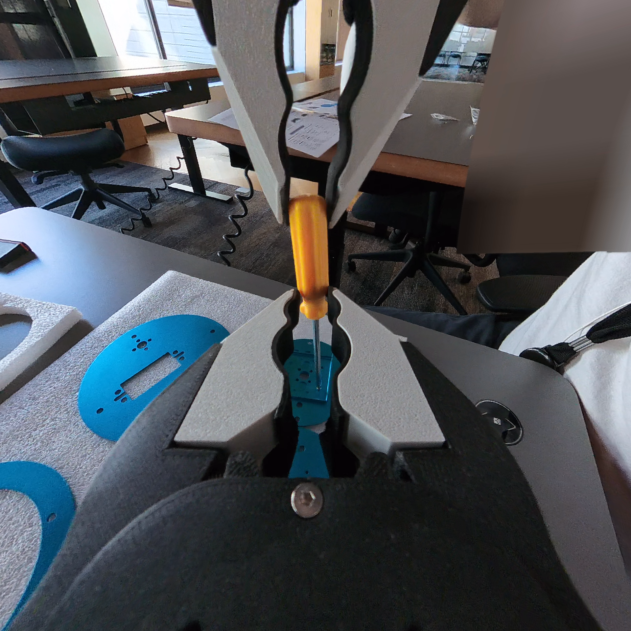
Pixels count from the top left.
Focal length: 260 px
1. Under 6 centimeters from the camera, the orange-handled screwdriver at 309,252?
No.
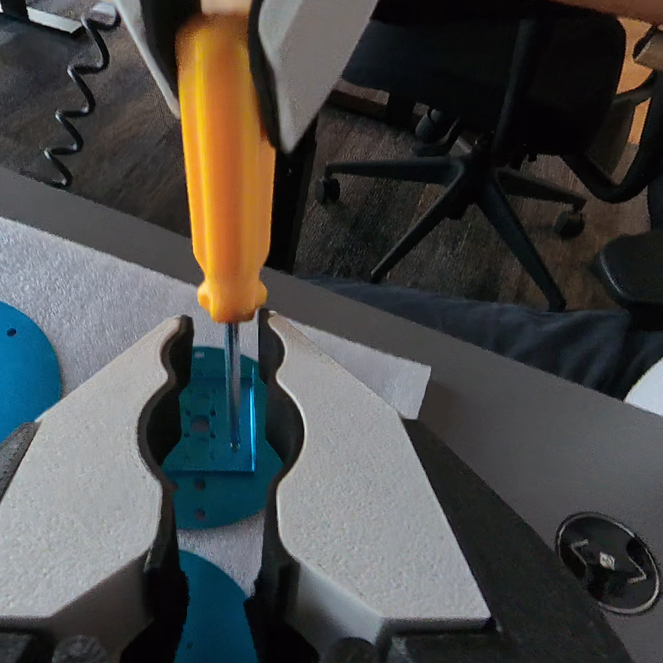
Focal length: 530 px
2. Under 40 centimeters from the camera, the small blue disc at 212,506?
Yes.
